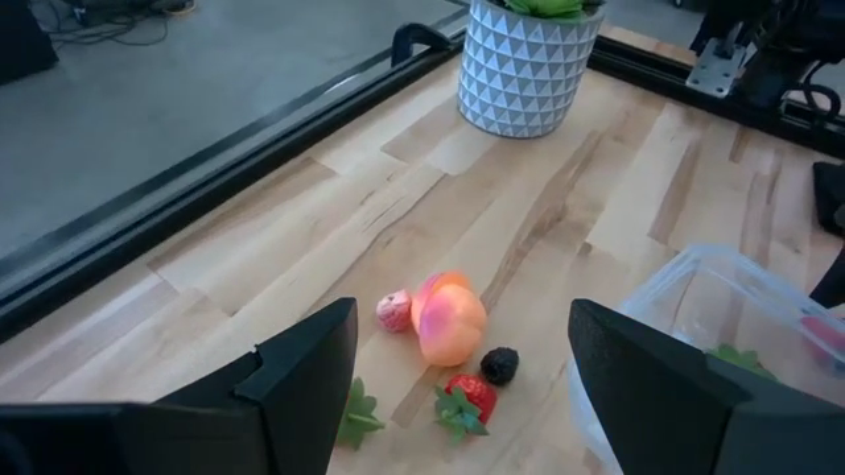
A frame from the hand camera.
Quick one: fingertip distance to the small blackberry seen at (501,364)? It's 7.7 in.
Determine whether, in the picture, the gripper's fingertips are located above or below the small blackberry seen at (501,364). In the picture, the gripper's fingertips are above the small blackberry seen at (501,364).
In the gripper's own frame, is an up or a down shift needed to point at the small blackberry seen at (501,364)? It's down.
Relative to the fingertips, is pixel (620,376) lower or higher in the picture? In the picture, pixel (620,376) appears lower than the fingertips.
